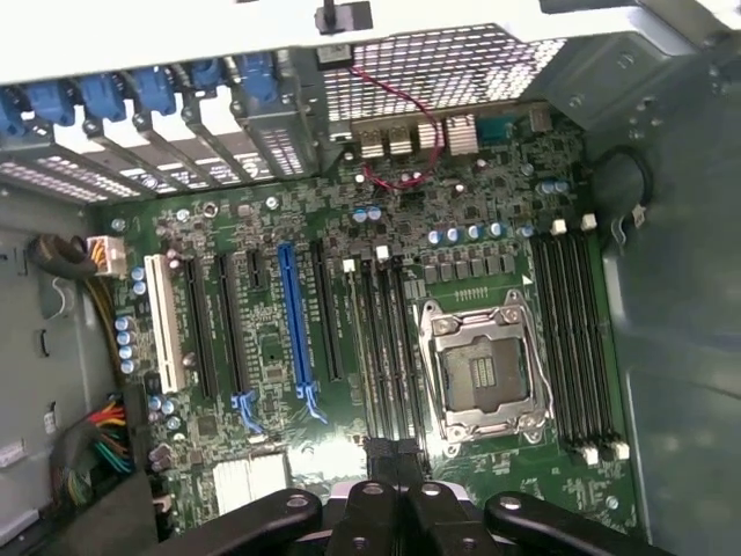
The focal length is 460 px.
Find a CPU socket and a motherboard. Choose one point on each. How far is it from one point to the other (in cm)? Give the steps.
CPU socket: at (488, 385), depth ≈ 30.0 cm
Motherboard: at (307, 319), depth ≈ 30.0 cm
Offset across the image ≈ 12.7 cm
Depth offset = 30.0 - 30.0 = 0.0 cm
Distance = √(offset across the image² + depth offset²) = √(12.7² + 0.0²) = 12.7 cm
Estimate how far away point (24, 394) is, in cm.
22.0
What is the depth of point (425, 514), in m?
0.09
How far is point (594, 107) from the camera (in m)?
0.24
